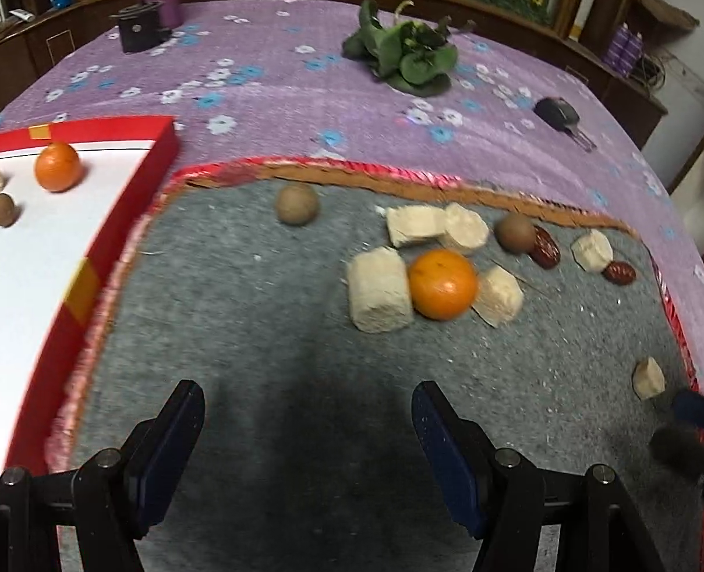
Q1. Which object lies further away from the lens, the grey felt mat seen at (254, 305) or pixel (414, 1)?
A1. pixel (414, 1)

Q2. Distance between the orange seen at (444, 285) and pixel (450, 228) please
Roughly is fine.
A2. ~2 in

Q3. What's the camera's distance to the orange seen at (444, 285)? Roughly is fine.
A3. ~6 in

Q4. Which of the two, the red-walled tray seen at (80, 288) or pixel (452, 431), is further from the camera?
A4. the red-walled tray seen at (80, 288)

Q5. Estimate the extra distance from the camera to pixel (162, 49) compared with pixel (393, 299). Roughly is fine.
A5. ~7 in

Q6. What's the distance from my viewpoint to pixel (347, 225)? Roughly is fine.
A6. ~7 in

Q7. From this vantage point, how far off is pixel (598, 302)? Roughly is fine.
A7. ~8 in

